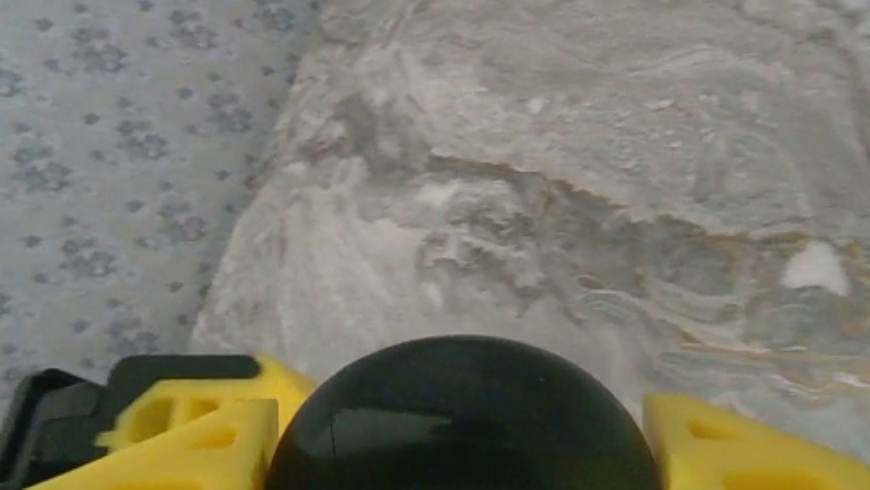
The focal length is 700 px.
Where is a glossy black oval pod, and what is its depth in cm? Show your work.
Location: (460, 469)
Edge pixels: (270, 470), (656, 470)
Apparent size = 656 − 270 = 386 px
Actual size ≈ 4.4 cm
Depth = focal length × actual size ÷ apparent size = 700 × 4.4 ÷ 386 = 8.0 cm
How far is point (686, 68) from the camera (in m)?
0.31
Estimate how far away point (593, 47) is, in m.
0.36
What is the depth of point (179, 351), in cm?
66.5
